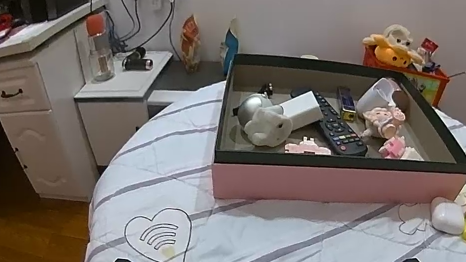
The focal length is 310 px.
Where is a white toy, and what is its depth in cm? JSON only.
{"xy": [270, 127], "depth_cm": 33.4}
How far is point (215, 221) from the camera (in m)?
0.279
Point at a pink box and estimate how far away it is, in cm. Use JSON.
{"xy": [245, 170], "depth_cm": 28.1}
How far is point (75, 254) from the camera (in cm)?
97.6
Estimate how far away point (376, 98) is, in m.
0.387
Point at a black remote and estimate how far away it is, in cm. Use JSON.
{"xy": [342, 138], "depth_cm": 36.3}
